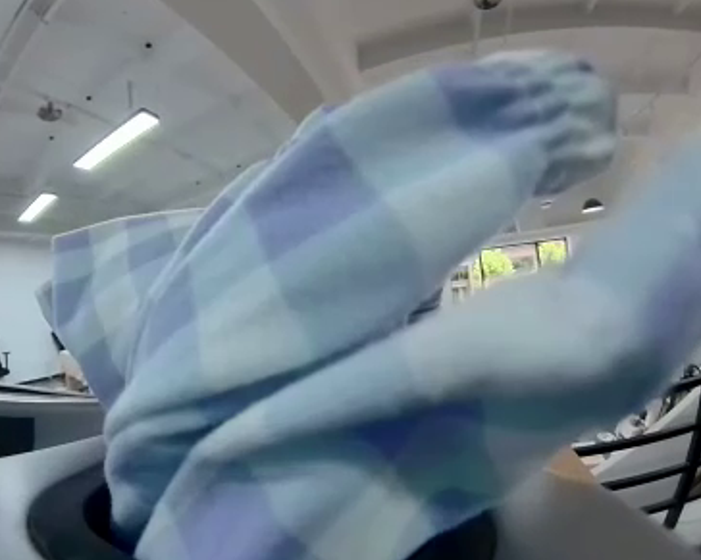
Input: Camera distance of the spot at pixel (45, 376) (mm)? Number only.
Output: 3077
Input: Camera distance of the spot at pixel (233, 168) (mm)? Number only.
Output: 4780
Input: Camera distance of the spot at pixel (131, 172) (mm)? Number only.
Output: 3663
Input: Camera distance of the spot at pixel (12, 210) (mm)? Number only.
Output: 2576
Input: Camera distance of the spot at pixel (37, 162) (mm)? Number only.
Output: 2339
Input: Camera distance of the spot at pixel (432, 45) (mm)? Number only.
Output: 2703
